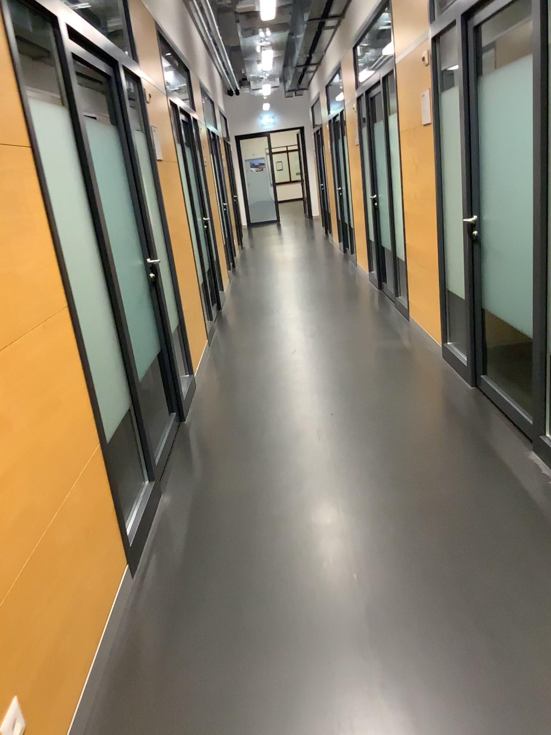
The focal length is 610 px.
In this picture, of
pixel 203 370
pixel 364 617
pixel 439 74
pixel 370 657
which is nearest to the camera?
pixel 370 657

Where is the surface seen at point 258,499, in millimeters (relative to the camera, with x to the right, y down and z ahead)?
(-72, 637, 2779)

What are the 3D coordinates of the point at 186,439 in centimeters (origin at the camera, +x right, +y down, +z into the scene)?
(-50, 46, 351)

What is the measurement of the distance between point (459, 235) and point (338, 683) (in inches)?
103

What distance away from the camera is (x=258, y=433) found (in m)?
3.48

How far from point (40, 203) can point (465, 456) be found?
7.06 feet

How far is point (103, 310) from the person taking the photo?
8.23 ft

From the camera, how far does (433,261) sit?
14.2 ft

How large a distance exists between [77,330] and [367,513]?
1.38 metres

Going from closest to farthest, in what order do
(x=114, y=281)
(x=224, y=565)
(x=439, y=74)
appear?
1. (x=224, y=565)
2. (x=114, y=281)
3. (x=439, y=74)

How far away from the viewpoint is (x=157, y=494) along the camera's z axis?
115 inches

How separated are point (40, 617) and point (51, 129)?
5.14ft

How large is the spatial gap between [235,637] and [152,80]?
3470 mm

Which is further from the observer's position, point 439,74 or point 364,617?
point 439,74

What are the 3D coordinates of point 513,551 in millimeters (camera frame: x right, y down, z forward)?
(860, 689, 2195)

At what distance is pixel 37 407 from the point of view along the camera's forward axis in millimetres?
1688

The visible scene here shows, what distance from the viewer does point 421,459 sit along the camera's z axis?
2947 millimetres

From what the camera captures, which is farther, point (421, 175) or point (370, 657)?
point (421, 175)

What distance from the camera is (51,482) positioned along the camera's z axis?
5.67 feet

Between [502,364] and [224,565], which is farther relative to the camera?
[502,364]

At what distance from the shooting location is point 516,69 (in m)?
2.60

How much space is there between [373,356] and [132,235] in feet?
6.63

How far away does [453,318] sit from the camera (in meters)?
3.97
